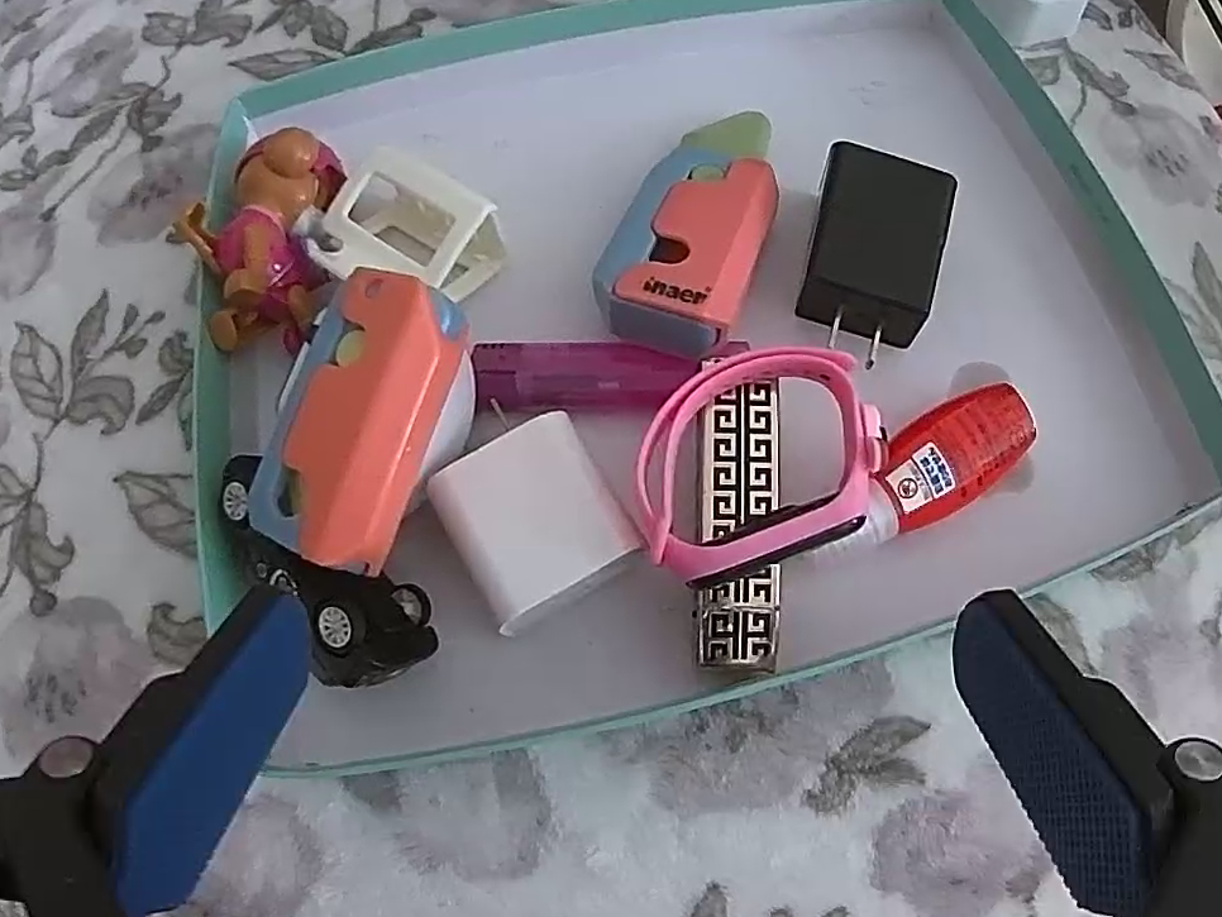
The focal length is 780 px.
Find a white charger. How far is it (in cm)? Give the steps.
Location: (530, 525)
Edge pixels: (485, 443), (576, 595)
Size in the image = √((576 − 485)² + (595 − 443)²) = 177 px
Physical size ≈ 4.4 cm
Depth = focal length × physical size ÷ size in the image = 780 × 4.4 ÷ 177 = 19.4 cm
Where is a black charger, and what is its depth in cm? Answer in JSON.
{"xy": [872, 247], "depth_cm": 21.4}
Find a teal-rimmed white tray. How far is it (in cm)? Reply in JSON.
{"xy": [1002, 128], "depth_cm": 27.1}
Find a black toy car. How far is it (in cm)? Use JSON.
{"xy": [359, 614], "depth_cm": 16.9}
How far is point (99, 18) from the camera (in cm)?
33.7
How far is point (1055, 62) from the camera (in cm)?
29.9
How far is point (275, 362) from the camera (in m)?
0.234
